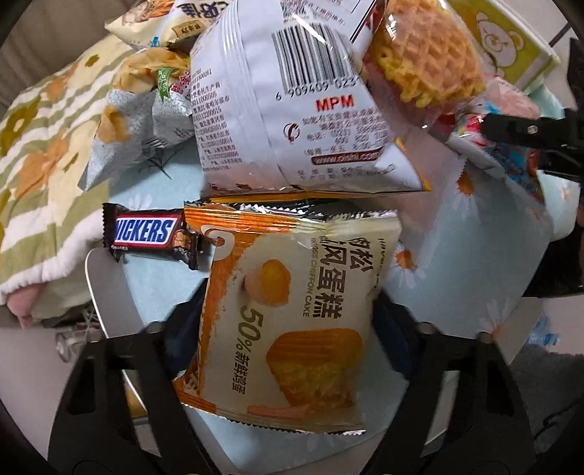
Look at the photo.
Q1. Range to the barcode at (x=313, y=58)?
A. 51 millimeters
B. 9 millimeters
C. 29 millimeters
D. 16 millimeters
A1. A. 51 millimeters

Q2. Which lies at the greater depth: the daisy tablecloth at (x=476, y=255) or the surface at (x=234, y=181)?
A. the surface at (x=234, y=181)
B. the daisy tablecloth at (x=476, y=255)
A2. B. the daisy tablecloth at (x=476, y=255)

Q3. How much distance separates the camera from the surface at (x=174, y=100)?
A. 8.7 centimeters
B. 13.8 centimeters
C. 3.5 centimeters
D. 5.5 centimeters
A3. A. 8.7 centimeters

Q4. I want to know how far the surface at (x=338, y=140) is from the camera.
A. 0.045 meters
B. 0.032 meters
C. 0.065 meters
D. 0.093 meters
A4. C. 0.065 meters

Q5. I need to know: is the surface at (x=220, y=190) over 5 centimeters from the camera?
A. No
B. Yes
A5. B. Yes

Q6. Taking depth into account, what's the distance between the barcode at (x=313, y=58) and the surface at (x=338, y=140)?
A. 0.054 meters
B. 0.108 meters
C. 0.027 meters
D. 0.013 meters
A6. C. 0.027 meters

